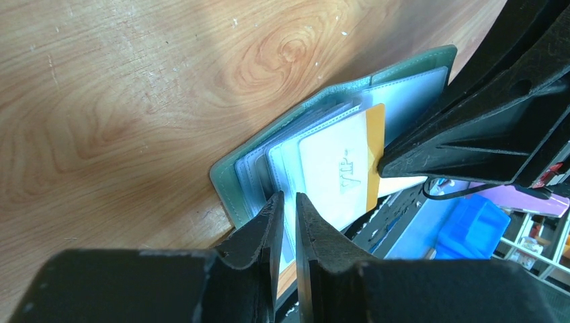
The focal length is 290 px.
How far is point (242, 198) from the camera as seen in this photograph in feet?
0.459

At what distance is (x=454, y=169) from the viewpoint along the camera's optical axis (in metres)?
0.178

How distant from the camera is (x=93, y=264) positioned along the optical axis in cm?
3.2

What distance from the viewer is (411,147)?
163 millimetres

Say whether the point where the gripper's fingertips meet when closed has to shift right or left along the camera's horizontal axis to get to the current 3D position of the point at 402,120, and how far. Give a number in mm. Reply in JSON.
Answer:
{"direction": "right", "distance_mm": 70}

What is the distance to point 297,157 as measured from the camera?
14.5 centimetres

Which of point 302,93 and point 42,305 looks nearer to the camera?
point 42,305

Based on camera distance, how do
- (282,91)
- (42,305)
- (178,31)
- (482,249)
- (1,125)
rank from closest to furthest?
(42,305)
(1,125)
(178,31)
(282,91)
(482,249)

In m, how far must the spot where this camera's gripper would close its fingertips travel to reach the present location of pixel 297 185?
0.009

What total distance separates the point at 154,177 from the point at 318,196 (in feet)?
0.304

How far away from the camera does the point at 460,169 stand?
0.178 m

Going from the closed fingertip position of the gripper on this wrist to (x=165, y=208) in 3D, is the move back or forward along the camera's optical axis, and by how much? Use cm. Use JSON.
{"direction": "back", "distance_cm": 3.5}

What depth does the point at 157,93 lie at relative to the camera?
95 mm

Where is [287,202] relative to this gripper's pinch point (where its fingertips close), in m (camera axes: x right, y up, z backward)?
(0.000, -0.003, -0.005)

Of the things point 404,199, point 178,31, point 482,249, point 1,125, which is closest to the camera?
point 1,125

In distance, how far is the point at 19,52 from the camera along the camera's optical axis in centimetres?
6.8

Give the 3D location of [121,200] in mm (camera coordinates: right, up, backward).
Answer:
(-59, -12, -100)

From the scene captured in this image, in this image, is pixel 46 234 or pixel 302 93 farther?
pixel 302 93

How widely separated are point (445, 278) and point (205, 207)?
11.2cm

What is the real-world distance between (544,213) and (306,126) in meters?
0.831

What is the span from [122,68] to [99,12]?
15 mm

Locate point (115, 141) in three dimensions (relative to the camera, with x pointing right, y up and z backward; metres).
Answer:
(-0.055, 0.007, -0.092)

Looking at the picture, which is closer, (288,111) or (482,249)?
(288,111)

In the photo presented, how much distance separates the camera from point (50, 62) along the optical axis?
73 millimetres

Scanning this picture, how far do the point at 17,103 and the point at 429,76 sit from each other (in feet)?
0.579

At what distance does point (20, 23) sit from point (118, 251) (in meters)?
0.069

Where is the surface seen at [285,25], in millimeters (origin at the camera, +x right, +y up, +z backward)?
(-2, 59, -123)
